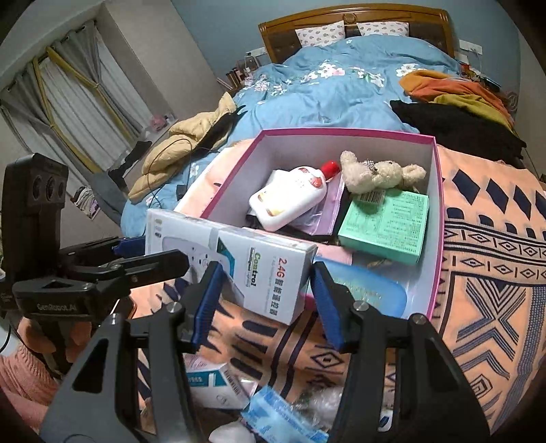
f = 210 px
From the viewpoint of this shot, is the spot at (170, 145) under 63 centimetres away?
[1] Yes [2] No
[2] No
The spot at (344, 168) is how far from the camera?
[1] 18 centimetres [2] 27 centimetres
[2] 27 centimetres
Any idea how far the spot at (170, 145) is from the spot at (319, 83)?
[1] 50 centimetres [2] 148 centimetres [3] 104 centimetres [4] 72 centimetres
[4] 72 centimetres
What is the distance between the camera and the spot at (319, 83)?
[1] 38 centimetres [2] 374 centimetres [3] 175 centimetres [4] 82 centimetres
[4] 82 centimetres
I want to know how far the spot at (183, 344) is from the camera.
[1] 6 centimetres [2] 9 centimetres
[1] 6 centimetres
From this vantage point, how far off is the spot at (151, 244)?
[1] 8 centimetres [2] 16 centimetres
[2] 16 centimetres
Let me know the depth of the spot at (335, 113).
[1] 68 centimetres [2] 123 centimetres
[1] 68 centimetres
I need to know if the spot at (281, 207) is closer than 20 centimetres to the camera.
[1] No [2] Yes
[1] No
